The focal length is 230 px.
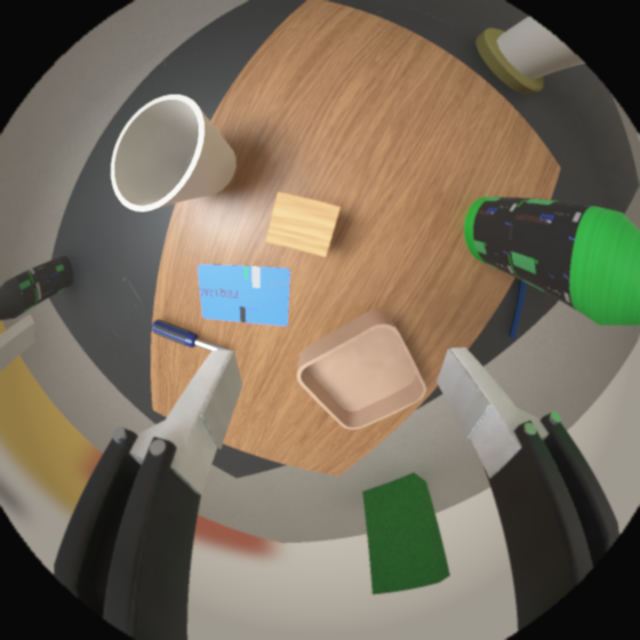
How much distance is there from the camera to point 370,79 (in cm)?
11.1

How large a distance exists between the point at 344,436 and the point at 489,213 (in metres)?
0.302

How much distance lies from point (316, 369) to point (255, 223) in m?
0.149

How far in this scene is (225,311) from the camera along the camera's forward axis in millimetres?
203

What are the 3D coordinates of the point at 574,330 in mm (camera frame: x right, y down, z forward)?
(2051, 88, 1022)

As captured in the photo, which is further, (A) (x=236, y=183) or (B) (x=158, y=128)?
(A) (x=236, y=183)

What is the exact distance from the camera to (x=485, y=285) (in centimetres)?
18.9

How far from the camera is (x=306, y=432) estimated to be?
0.919 feet

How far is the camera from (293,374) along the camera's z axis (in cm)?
23.5

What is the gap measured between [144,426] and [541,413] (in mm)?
3855

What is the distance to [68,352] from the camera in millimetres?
1142

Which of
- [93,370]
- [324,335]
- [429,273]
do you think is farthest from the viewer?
[93,370]

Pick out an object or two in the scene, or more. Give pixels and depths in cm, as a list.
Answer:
- bottle [548,255]: 8.0 cm
- screwdriver [181,335]: 19.9 cm
- card [245,294]: 19.6 cm
- block [302,224]: 13.3 cm
- cup [169,156]: 11.7 cm
- tray [361,372]: 23.0 cm

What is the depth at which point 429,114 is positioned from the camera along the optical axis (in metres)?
0.123

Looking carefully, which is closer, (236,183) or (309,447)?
(236,183)

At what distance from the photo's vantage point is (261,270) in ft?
0.611

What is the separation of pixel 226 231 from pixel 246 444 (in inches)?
11.48

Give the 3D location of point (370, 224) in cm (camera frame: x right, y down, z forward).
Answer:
(4.1, -7.6, 17.0)
